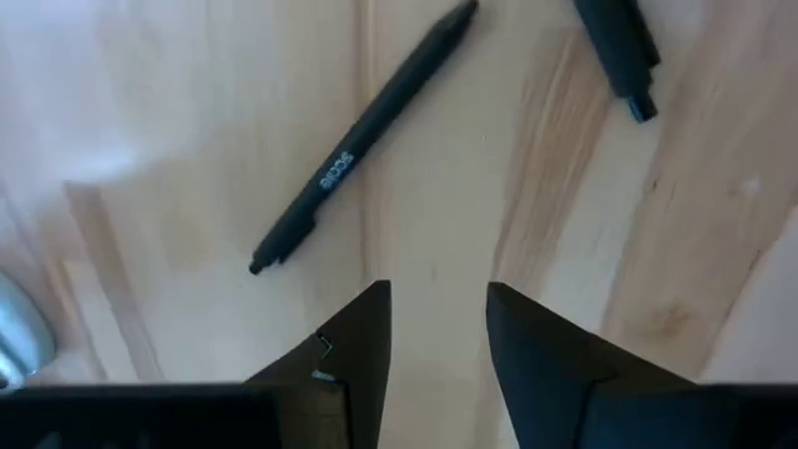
Test item: indicate whether the black pen is located left or right of the gripper. Answer: Left
Ignoring left-right and up-down, how far ahead of the fingers along the tool axis is the black pen? Roughly is fine. Write numbers in words. Answer: Three inches
